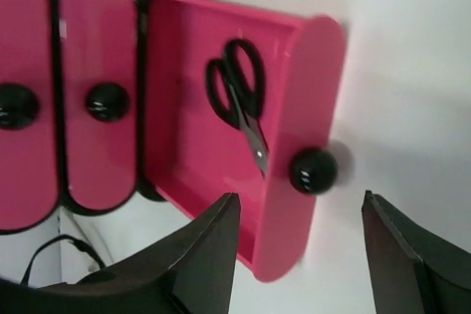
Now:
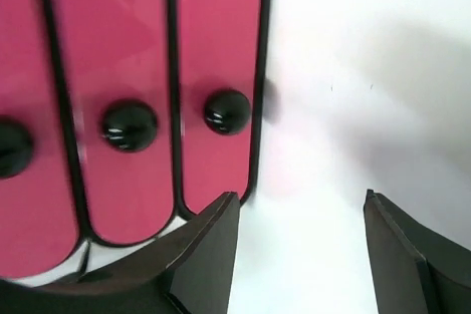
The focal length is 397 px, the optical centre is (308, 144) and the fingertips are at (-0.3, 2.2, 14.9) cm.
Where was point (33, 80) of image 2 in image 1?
[40, 61]
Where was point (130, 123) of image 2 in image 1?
[110, 98]
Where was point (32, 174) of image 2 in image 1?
[31, 133]
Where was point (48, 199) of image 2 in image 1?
[38, 159]
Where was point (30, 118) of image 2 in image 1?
[35, 89]
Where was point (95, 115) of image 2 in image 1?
[81, 94]
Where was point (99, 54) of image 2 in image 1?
[88, 48]
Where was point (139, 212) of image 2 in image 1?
[108, 180]
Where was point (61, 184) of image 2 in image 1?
[50, 147]
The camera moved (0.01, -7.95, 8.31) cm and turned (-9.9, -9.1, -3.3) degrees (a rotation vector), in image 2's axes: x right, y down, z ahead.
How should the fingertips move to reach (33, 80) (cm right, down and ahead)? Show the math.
Match in image 1: (40, 61)
Lens distortion: small
Corrected for the turn = (40, 61) rotated by (9.9, 9.1, 3.3) degrees = (119, -16)
Parallax in y = -16 - 80 = -96 px
Pixels from centre = -16 - 144 = -160 px
Depth = (focal length * move down - pixels from centre * move ahead) / parallax = (397 * (-7.95) - (-160) * 8.31) / (-96) = (-3156.15 - (-1329.6)) / (-96) = -1826.55 / (-96) = 19.0 cm
Right of the camera ≈ -13.3 cm
Down from the camera ≈ -3.1 cm
Offset = (right, down, depth) - fingertips = (-13.3, -3.1, 19.0) - (-0.3, 2.2, 14.9) = (-13.0, -5.3, 4.1) cm
Between the fingers? no
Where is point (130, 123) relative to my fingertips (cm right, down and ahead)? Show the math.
Match in image 1: (110, 98)
Lens distortion: small
Corrected for the turn = (110, 98) rotated by (9.9, 9.1, 3.3) degrees = (183, 22)
Parallax in y = 22 - 123 = -101 px
Pixels from centre = 22 - 144 = -122 px
Depth = (focal length * move down - pixels from centre * move ahead) / parallax = (397 * (-7.95) - (-122) * 8.31) / (-101) = (-3156.15 - (-1013.82)) / (-101) = -2142.33 / (-101) = 21.2 cm
Right of the camera = (x - centre x) * depth / focal length = (130 - 308) * 21.2 / 397 = -9.5 cm
Down from the camera = (y - centre y) * depth / focal length = (123 - 144) * 21.2 / 397 = -1.1 cm
Offset = (right, down, depth) - fingertips = (-9.5, -1.1, 21.2) - (-0.3, 2.2, 14.9) = (-9.2, -3.3, 6.3) cm
Between the fingers? no
